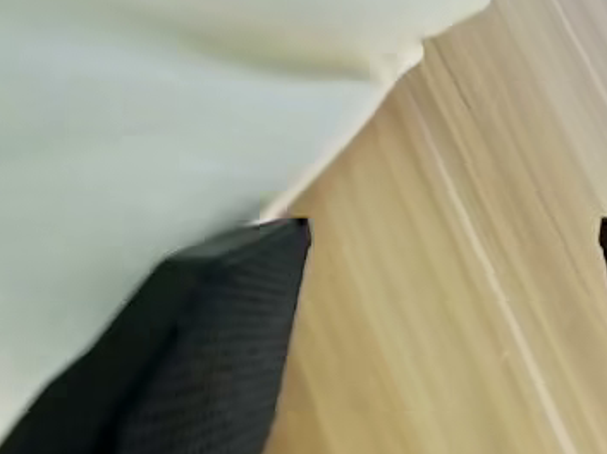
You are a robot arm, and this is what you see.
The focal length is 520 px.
Input: Camera distance of point (x=224, y=269)? No need to be exact.
Output: 73 mm
Input: What depth would a depth sensor at the camera report for point (x=214, y=422)? No need to be exact.
Output: 72 mm
Input: Which lies at the greater depth: point (x=210, y=257) or point (x=411, y=153)?
Output: point (x=411, y=153)
Input: Quick one: depth of point (x=226, y=312)? No need to be exact.
Output: 72 mm
